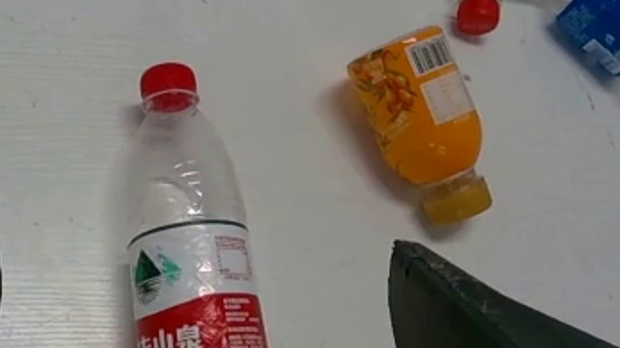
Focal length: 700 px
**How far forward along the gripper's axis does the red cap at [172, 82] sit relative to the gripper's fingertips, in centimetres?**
20.4 centimetres

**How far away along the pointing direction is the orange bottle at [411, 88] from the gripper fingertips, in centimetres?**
21.9 centimetres

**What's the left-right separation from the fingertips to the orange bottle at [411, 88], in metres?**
Right by 0.118 metres

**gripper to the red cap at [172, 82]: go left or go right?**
Left

